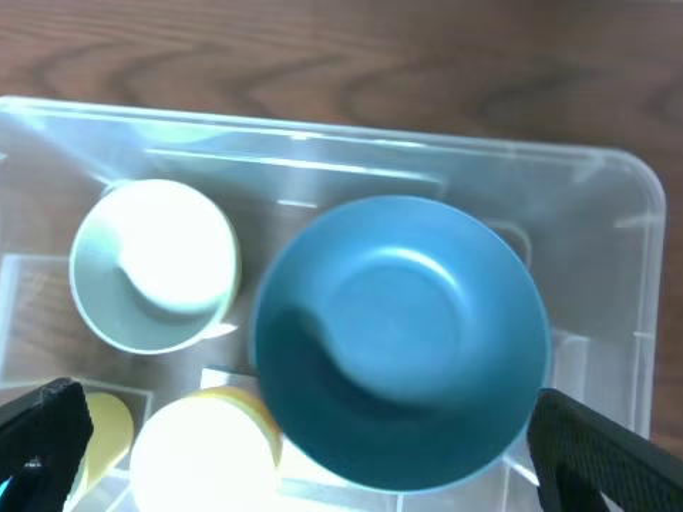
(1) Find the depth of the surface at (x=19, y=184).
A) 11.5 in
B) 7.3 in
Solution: A)
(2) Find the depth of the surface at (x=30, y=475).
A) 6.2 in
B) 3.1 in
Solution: B)
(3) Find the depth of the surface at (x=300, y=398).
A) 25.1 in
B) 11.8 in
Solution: B)
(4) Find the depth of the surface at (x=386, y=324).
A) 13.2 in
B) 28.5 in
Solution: A)
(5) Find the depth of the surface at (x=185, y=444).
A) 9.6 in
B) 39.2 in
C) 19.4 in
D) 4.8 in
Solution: A)
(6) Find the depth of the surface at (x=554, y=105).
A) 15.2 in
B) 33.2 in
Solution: A)
